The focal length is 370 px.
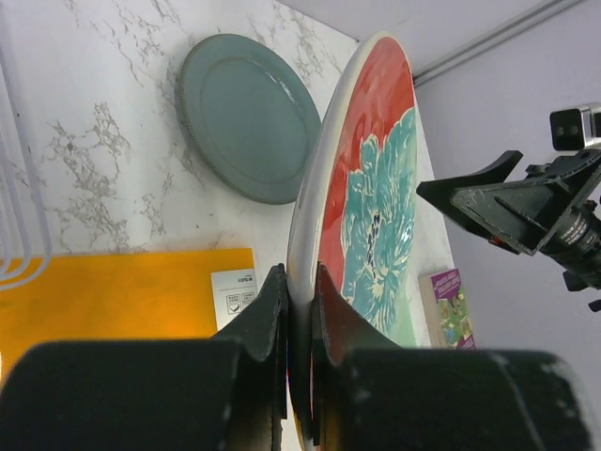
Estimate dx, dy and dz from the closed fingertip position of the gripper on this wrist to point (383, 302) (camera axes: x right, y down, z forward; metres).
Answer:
(0.058, 0.036, 0.117)

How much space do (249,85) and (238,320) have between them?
43.6 cm

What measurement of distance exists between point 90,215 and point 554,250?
1.408ft

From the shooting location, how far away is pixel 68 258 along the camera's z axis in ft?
0.987

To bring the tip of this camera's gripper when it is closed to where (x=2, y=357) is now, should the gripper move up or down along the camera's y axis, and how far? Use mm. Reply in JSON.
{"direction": "down", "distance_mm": 75}

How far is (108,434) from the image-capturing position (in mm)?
30

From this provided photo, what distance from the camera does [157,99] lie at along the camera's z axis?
0.388 metres

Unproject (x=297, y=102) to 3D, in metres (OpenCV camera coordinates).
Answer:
(-0.012, -0.173, 0.512)

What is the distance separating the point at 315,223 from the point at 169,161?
0.319 meters

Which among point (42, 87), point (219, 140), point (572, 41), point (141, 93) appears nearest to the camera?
point (42, 87)

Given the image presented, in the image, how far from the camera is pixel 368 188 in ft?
0.707

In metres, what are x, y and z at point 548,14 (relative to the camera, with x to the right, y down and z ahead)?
(0.462, -0.404, 0.694)

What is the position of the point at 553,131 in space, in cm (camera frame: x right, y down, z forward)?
(25.1, -9.7, 36.9)

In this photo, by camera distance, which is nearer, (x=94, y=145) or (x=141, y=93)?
(x=94, y=145)

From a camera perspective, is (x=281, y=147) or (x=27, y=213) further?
(x=281, y=147)

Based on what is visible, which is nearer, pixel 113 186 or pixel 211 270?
pixel 113 186

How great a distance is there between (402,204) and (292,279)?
0.182m

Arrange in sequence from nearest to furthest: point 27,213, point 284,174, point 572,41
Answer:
point 27,213
point 284,174
point 572,41

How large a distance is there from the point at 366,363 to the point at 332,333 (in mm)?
47

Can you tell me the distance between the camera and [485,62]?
78.6cm

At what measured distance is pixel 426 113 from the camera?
2.910ft

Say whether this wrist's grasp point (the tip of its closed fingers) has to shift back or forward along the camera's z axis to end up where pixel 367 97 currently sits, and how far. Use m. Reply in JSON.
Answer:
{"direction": "forward", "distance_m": 0.028}

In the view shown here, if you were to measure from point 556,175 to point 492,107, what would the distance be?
560 mm

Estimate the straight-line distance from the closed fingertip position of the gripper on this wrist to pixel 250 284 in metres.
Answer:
0.258

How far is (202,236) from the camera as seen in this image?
0.393 metres

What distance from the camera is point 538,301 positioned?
74.6cm

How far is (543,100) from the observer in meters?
0.719
